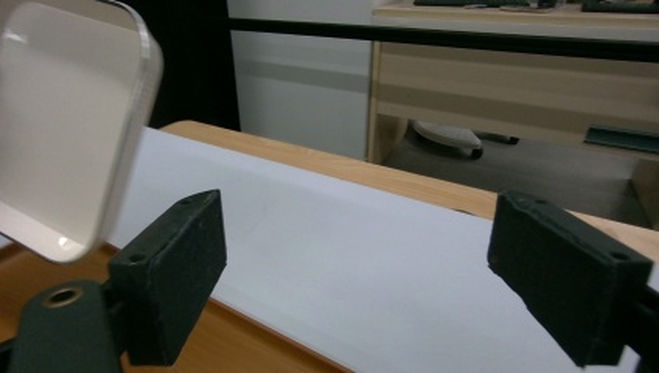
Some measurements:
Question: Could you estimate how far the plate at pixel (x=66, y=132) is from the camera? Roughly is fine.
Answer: 23cm

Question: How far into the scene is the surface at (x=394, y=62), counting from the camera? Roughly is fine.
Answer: 132cm

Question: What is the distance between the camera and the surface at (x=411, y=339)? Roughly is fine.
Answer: 24cm

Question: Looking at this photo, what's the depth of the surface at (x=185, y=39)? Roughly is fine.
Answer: 129cm

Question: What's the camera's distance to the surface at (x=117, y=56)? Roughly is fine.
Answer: 22cm

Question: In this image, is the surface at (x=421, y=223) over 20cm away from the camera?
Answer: yes

